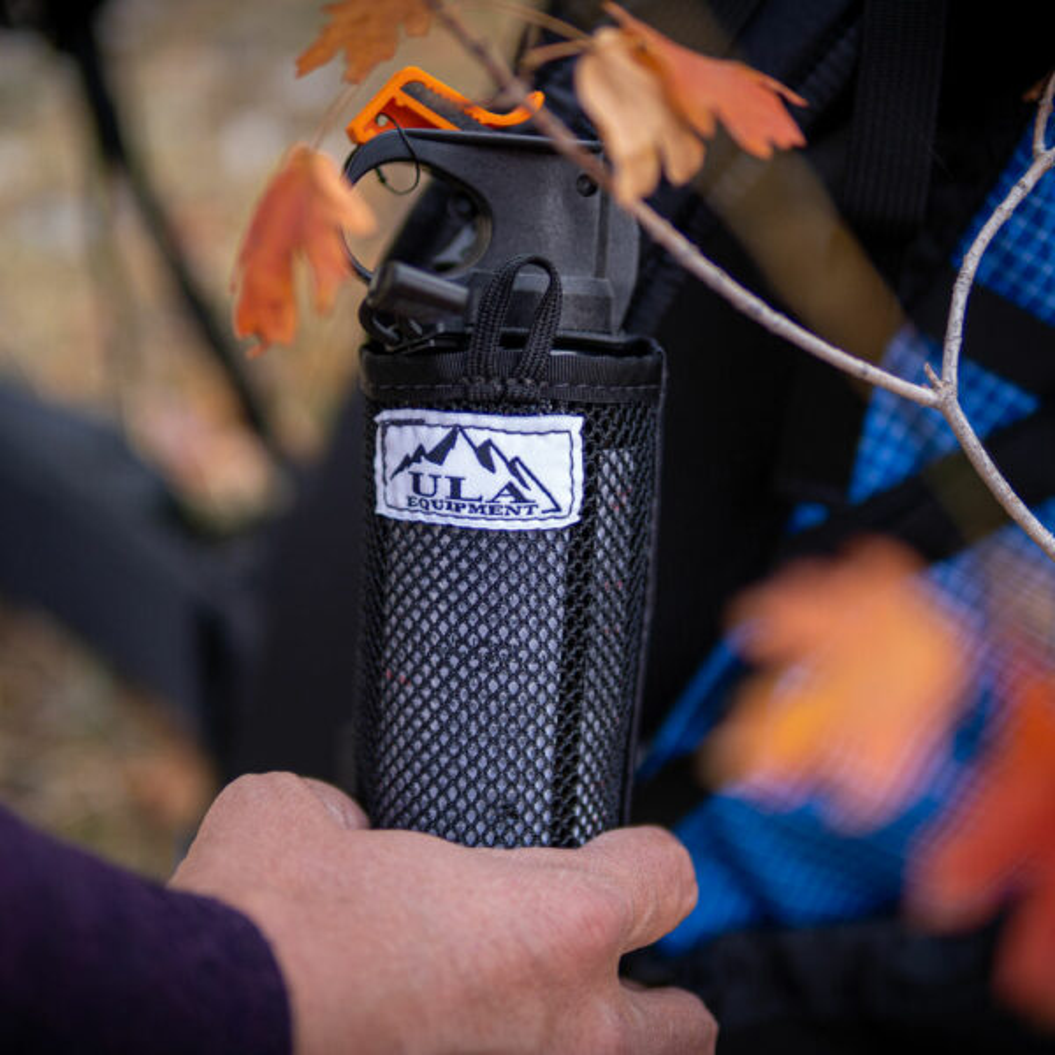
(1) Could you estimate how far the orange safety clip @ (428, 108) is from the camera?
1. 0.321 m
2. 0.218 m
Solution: 1. 0.321 m
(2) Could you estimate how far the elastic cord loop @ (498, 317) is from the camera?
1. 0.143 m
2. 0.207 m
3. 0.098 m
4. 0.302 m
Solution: 4. 0.302 m
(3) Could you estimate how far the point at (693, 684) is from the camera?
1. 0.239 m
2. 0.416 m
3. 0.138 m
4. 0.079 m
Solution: 2. 0.416 m
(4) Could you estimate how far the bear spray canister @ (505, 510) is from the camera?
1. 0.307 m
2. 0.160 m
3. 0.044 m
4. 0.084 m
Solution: 1. 0.307 m
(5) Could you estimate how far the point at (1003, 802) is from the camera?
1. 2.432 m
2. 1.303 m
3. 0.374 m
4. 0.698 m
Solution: 3. 0.374 m
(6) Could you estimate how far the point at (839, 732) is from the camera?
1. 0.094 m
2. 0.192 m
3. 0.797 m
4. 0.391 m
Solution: 4. 0.391 m
